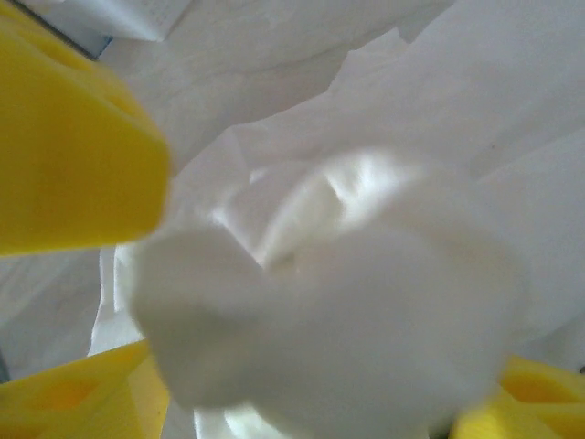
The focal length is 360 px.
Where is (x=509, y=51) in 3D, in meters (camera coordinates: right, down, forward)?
(0.134, -0.103, 0.216)

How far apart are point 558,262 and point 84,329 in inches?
12.96

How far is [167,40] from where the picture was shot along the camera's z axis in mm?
469

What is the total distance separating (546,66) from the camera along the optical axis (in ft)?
0.661

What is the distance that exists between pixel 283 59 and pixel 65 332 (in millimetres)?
308

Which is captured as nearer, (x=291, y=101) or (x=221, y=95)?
(x=291, y=101)

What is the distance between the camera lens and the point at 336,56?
0.294m

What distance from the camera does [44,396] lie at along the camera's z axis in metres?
0.069

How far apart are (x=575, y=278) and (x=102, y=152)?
0.185 meters

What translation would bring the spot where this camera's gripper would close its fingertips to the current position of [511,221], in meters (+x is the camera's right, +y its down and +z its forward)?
(0.105, -0.035, 0.077)

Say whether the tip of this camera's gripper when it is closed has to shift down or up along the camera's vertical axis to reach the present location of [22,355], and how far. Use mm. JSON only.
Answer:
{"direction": "down", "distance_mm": 87}

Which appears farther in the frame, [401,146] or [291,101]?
[291,101]

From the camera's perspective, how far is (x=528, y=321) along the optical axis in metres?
0.154

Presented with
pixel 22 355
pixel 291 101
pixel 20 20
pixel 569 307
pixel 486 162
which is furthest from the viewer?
pixel 22 355

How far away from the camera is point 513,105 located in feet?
0.652

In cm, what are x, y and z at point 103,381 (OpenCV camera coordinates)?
(-3.6, 3.1, 6.9)

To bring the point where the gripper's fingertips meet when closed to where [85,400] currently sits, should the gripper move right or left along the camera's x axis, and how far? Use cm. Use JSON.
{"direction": "left", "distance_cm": 3.8}

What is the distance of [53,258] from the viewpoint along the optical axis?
370 millimetres

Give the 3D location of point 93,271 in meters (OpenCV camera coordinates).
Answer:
(-0.178, 0.046, 0.326)

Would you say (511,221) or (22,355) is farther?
(22,355)

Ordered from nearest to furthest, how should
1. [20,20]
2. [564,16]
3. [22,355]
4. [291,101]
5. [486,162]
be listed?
[20,20], [486,162], [564,16], [291,101], [22,355]

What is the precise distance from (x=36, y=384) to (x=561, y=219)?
0.658ft

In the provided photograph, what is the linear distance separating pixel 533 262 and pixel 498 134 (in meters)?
0.073

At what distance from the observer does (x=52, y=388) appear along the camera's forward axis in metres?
0.071

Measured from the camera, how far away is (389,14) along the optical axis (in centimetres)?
28.4

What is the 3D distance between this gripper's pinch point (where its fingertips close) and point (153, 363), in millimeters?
34
